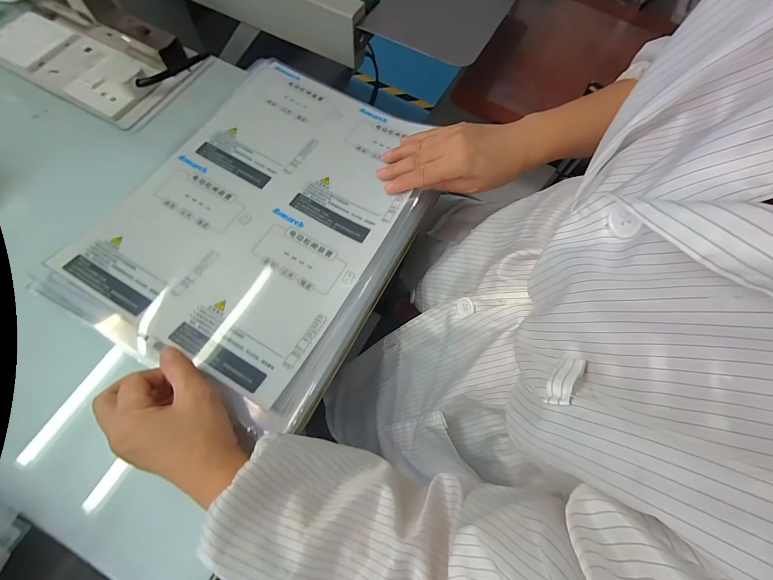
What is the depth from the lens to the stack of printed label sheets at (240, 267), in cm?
37.3
